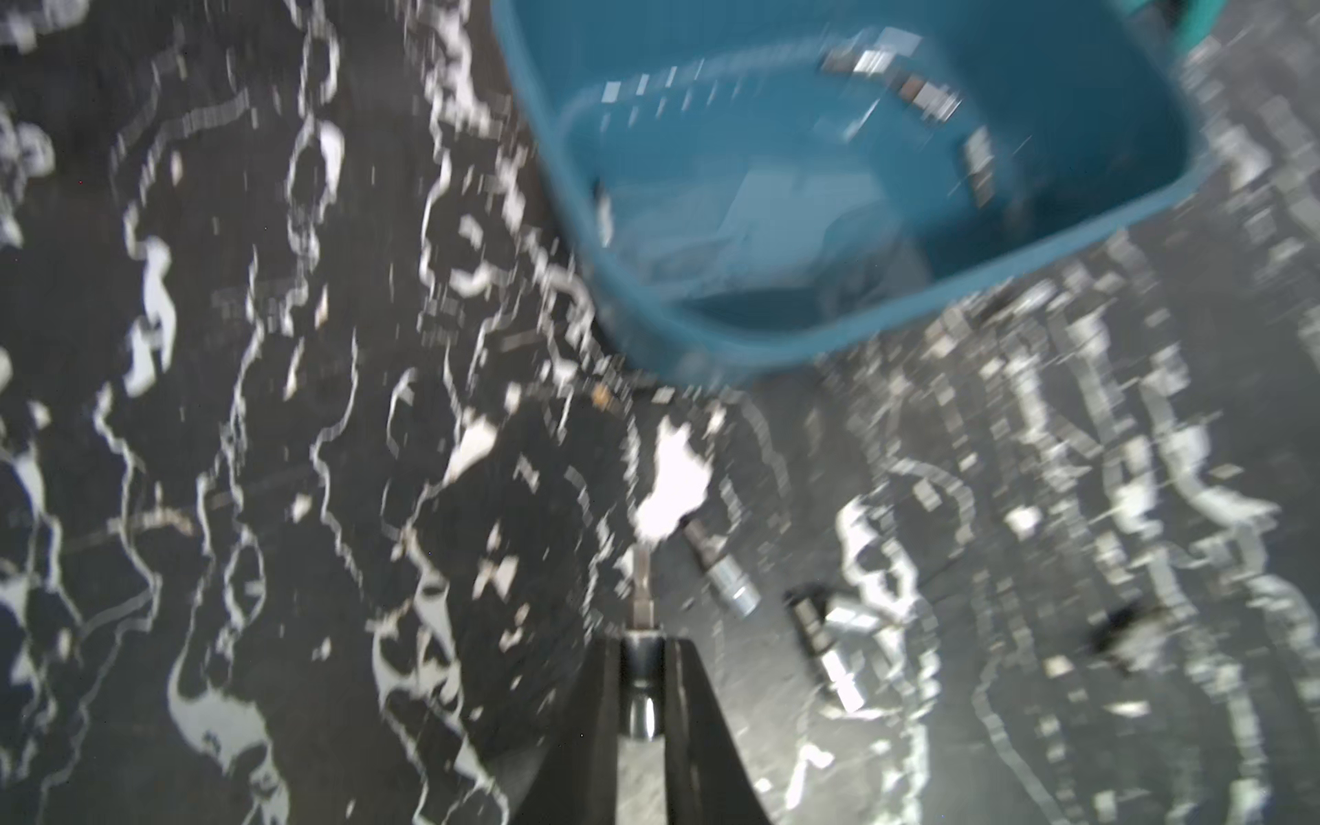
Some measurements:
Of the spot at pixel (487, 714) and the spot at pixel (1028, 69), the spot at pixel (1028, 69) is higher.
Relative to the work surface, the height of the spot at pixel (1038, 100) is 2.1 cm.
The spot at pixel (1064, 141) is 2.5 cm above the work surface.
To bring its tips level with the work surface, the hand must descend 6.5 cm.
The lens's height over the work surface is 16.9 cm.
